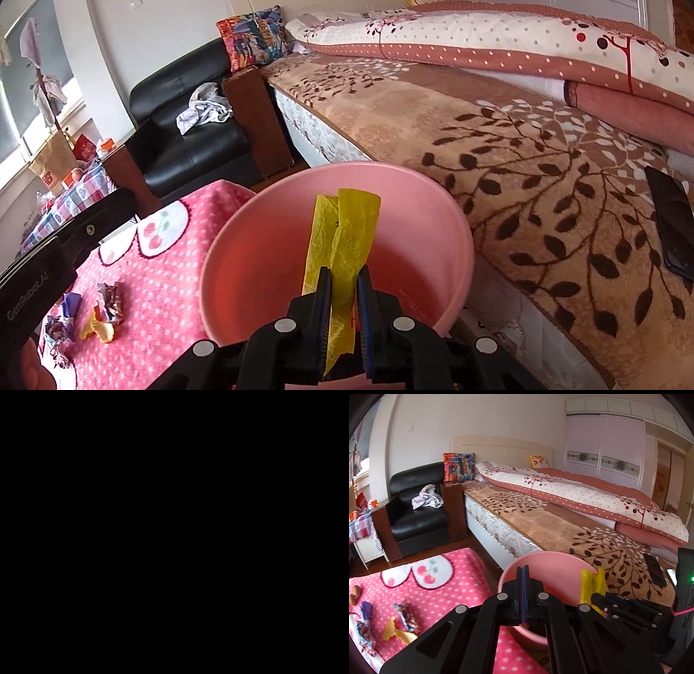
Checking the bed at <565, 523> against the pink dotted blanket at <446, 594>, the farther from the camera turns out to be the bed.
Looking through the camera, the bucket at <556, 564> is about three hundred twenty-six millimetres away.
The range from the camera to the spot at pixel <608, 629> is forty-four millimetres.
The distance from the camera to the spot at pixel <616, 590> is two hundred fifty-five millimetres.
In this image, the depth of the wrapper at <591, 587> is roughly one hundred sixty-eight millimetres.
